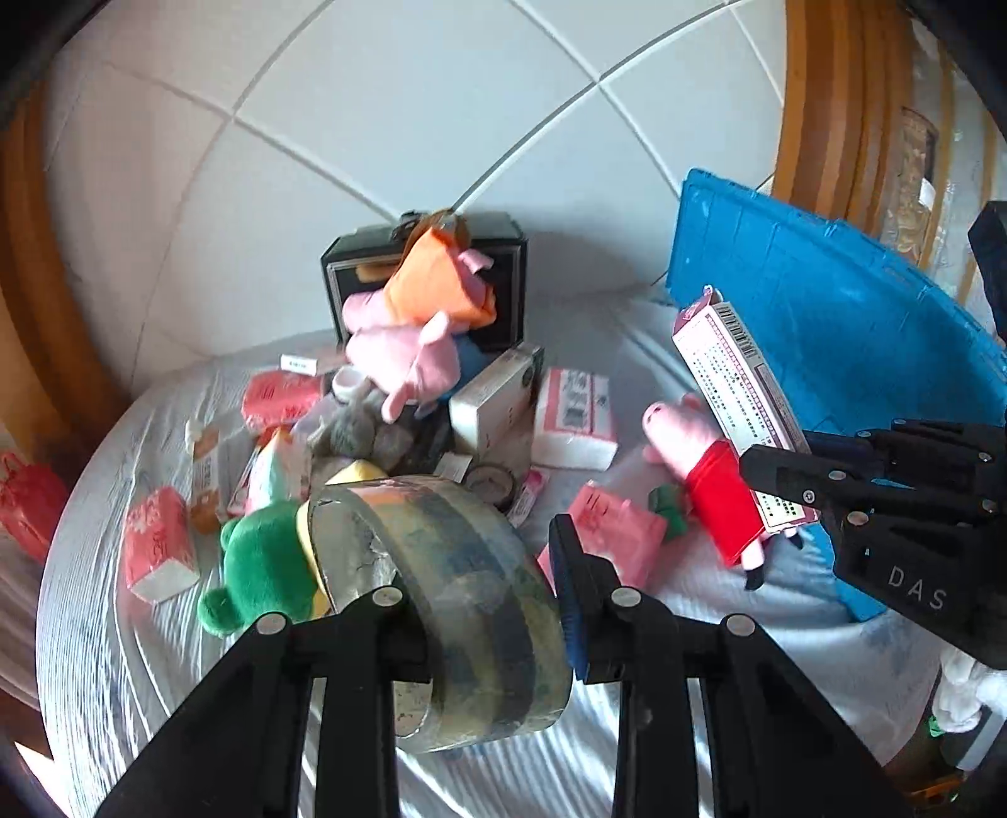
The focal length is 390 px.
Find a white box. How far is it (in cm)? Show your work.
Pixel: (574, 433)
Edges: (535, 415), (613, 423)
Span in pixels = √((613 − 535)² + (423 − 415)²) = 78 px
True span ≈ 8.4 cm
Depth = focal length × true span ÷ span in pixels = 390 × 8.4 ÷ 78 = 42.0 cm
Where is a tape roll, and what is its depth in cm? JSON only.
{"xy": [480, 594], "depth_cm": 8.6}
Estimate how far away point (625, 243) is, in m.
0.681
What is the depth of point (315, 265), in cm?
57.0
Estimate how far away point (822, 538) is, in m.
0.306
